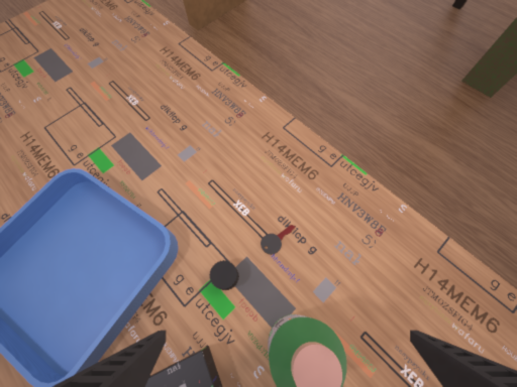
Looking through the camera, the key near (275,241) is about 328mm away.
Centering the tool tip on the bottle near (308,357) calls for a sideways translation of 19mm to the right.
To bring the tool in line with point (110,310), nudge it left.
The gap from the gripper tips to the tray near (75,275) is around 313mm.
The cap near (224,275) lies to the gripper's left.
The straight-line distance between the gripper tips and point (262,115) is 349mm.
